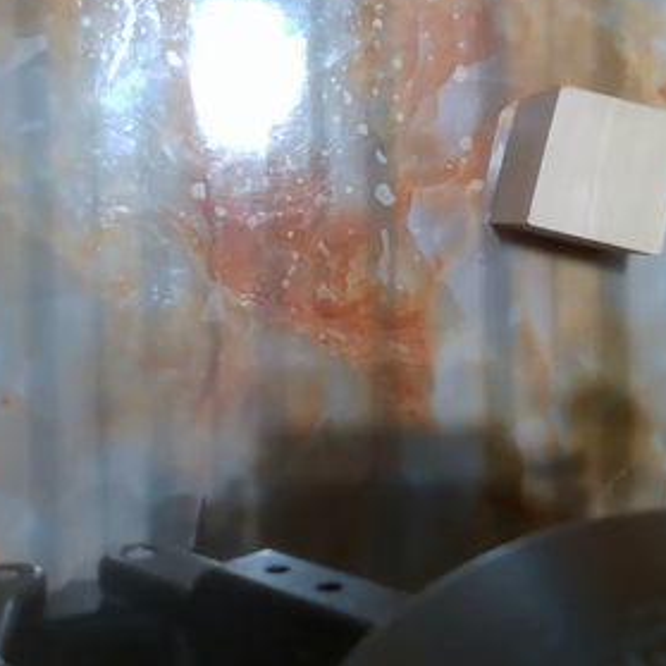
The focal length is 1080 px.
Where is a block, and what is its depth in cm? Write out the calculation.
Location: (586, 189)
Edge pixels: (573, 243), (607, 96)
Span in the image = sqrt((607 - 573)^2 + (243 - 96)^2) = 151 px
Physical span: about 5.2 cm
Depth = focal length * physical span / span in the image = 1080 * 5.2 / 151 = 37.2 cm
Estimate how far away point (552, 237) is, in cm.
42.8
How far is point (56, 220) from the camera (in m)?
0.428
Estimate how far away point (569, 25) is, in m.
0.426
